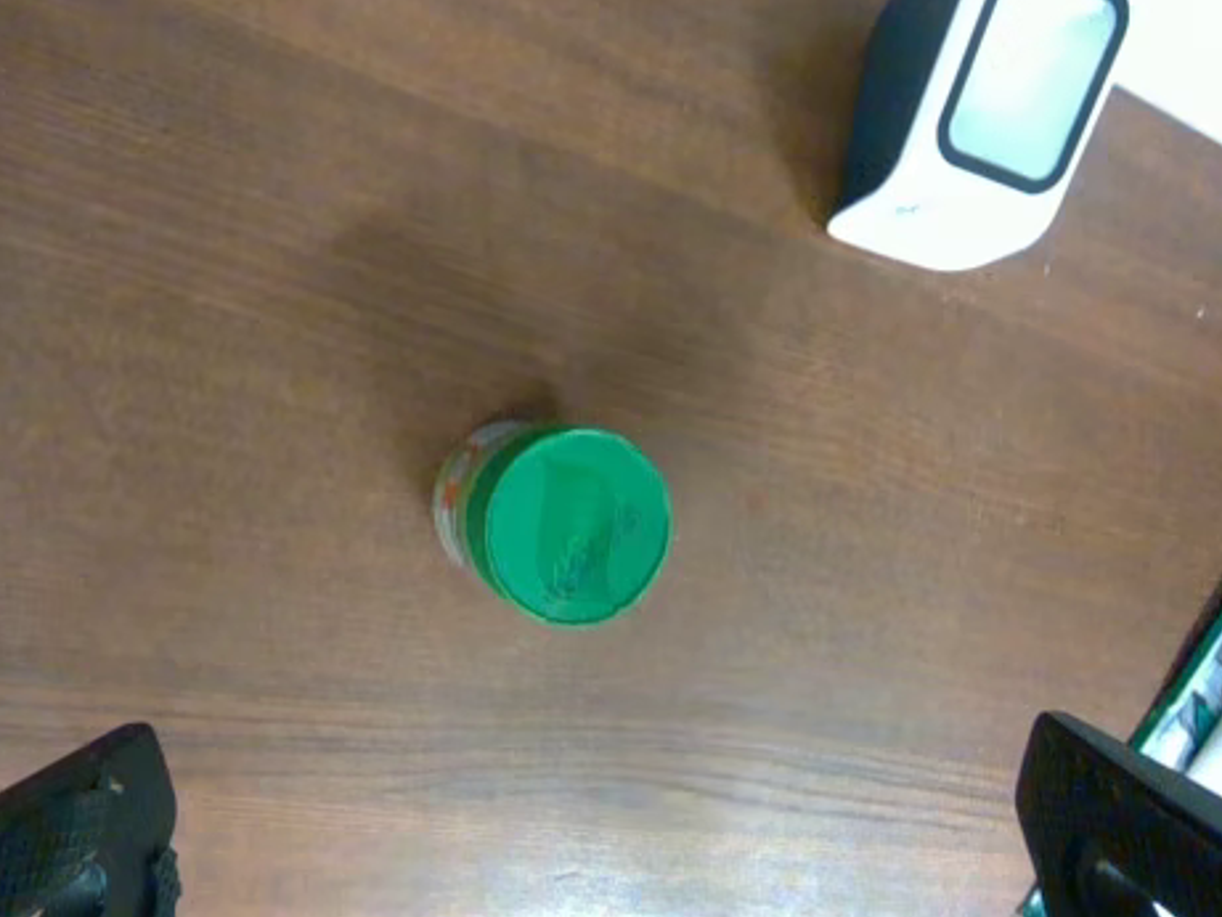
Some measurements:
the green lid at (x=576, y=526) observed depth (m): 0.281
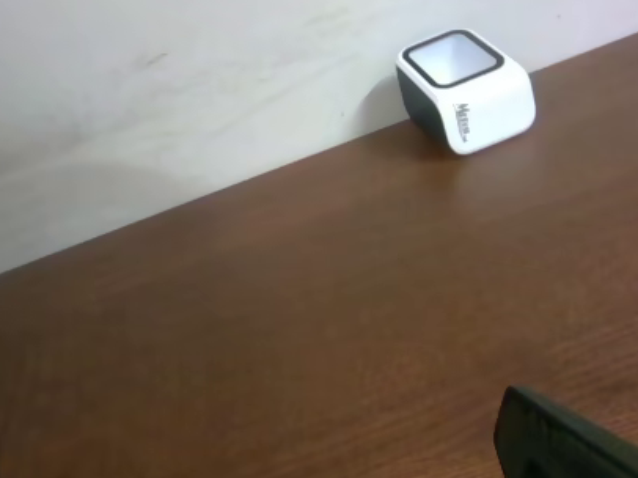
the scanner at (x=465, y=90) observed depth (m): 0.468
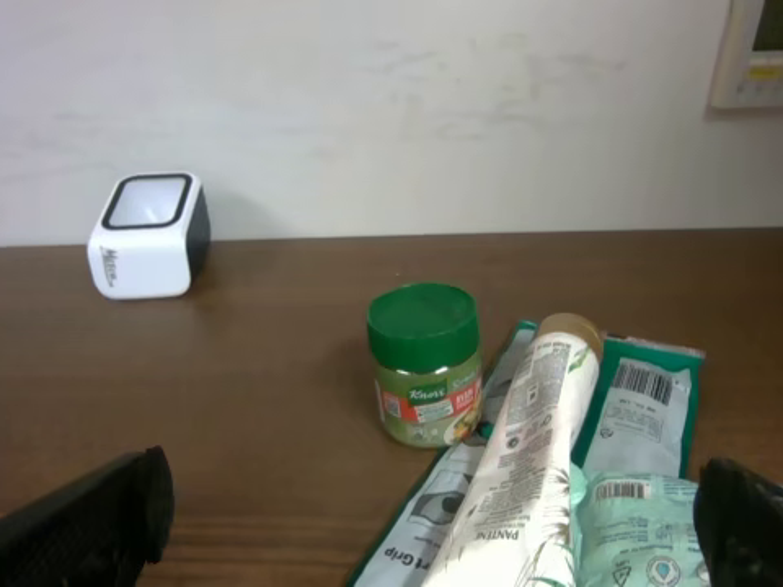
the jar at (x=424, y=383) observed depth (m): 0.297
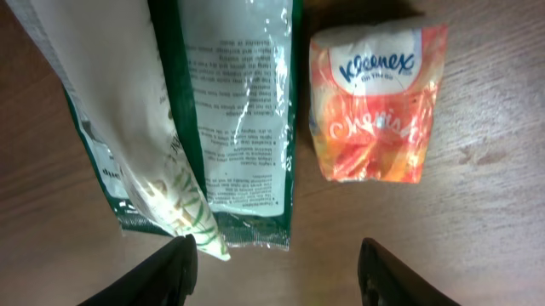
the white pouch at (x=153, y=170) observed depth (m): 0.119
